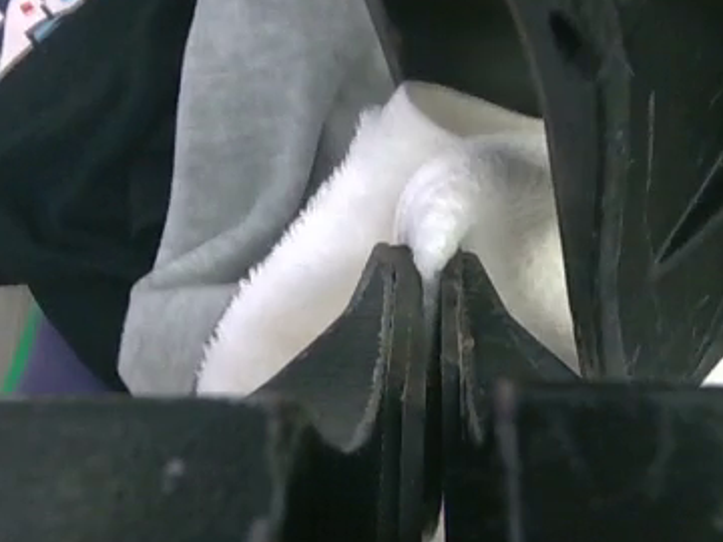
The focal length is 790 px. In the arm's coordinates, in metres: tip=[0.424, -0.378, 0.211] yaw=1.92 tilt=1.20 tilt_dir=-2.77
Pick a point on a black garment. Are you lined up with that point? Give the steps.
Black garment: at (59, 161)
Where the gripper would land if it went straight down: (449, 358)
Error right in the image: about -0.111 m
Error up in the image: about 0.045 m
Image right, in the arm's axes = (cos(yaw), sin(yaw)) = (cos(1.92), sin(1.92)) = (-0.342, 0.940)
Image up, in the arm's axes = (-sin(yaw), cos(yaw)) = (-0.940, -0.342)
Move = error right * image right + error up * image up = -0.111 * (-0.342, 0.940) + 0.045 * (-0.940, -0.342) = (-0.004, -0.120) m
Goal = tip + move = (0.424, -0.378) + (-0.004, -0.120) = (0.420, -0.498) m
Length of the move = sqrt((-0.004)^2 + (-0.120)^2) = 0.120 m
Lined up (within 0.02 m)? 0.120 >= 0.02, so no
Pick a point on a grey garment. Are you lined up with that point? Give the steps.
Grey garment: at (282, 65)
Where the gripper would land if it went straight down: (449, 358)
Error right in the image: about -0.046 m
Error up in the image: about 0.071 m
Image right, in the arm's axes = (cos(yaw), sin(yaw)) = (cos(1.92), sin(1.92)) = (-0.342, 0.940)
Image up, in the arm's axes = (-sin(yaw), cos(yaw)) = (-0.940, -0.342)
Move = error right * image right + error up * image up = -0.046 * (-0.342, 0.940) + 0.071 * (-0.940, -0.342) = (-0.051, -0.068) m
Goal = tip + move = (0.424, -0.378) + (-0.051, -0.068) = (0.373, -0.446) m
Length of the move = sqrt((-0.051)^2 + (-0.068)^2) = 0.085 m
Lined up (within 0.02 m)? 0.085 >= 0.02, so no
